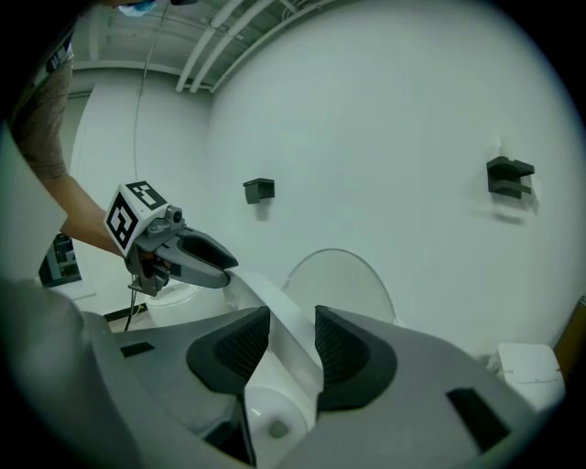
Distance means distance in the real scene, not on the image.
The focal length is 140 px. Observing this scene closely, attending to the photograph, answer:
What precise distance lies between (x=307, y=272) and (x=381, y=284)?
0.18m

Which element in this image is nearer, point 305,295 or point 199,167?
point 305,295

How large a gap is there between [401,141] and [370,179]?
0.19 m

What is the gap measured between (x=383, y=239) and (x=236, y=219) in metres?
1.04

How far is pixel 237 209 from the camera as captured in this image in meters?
1.07

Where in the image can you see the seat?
(276, 298)

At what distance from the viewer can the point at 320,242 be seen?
2.149 feet

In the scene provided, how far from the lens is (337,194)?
0.56 m

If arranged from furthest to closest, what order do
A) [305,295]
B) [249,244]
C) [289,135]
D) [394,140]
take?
[249,244] > [289,135] > [394,140] > [305,295]

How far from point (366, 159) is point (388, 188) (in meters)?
0.14

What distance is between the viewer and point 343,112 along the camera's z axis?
46.6 centimetres

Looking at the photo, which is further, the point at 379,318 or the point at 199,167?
the point at 199,167

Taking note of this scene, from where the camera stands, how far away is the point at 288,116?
2.090ft

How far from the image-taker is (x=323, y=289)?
1.018 ft

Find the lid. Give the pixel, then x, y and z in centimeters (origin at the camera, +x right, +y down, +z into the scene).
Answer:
(341,279), at (10.3, 9.7, 28.3)

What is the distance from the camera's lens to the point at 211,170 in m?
1.31

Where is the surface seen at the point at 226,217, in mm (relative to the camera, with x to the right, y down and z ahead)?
(-626, -164, 1212)

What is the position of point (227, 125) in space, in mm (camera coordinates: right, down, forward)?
(-632, -1055, 1041)

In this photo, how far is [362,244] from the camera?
530mm
